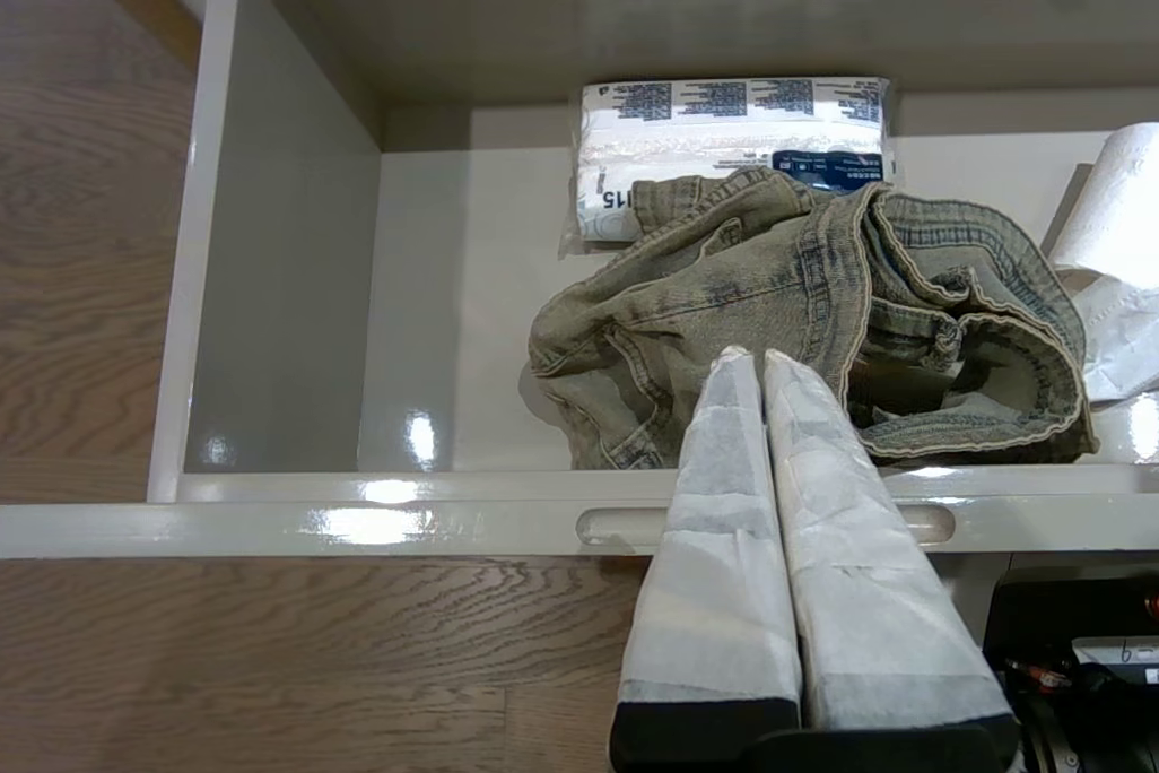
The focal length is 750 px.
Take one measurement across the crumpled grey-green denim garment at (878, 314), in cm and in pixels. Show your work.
Actual size ~ 29.9 cm
Endpoints: (535, 320), (1078, 312)
Apparent size = sqrt((1078 - 535)**2 + (320 - 312)**2) = 543 px
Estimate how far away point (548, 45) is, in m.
0.435
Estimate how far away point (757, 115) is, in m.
0.442
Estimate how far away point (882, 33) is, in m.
0.428
